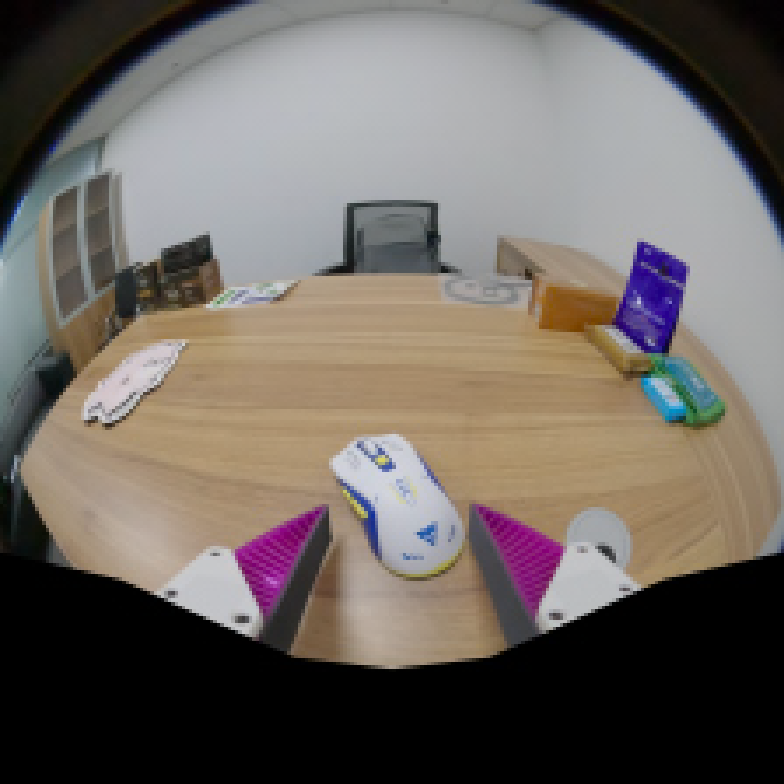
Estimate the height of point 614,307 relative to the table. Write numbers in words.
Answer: Five centimetres.
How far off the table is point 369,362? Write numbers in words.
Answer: Zero centimetres.
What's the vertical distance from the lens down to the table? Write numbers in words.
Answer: Twenty centimetres.
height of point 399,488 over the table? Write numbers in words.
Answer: Four centimetres.
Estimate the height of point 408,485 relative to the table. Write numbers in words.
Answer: Four centimetres.
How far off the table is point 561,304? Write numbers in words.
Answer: Five centimetres.
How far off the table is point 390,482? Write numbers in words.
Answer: Four centimetres.
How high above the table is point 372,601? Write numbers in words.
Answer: Zero centimetres.
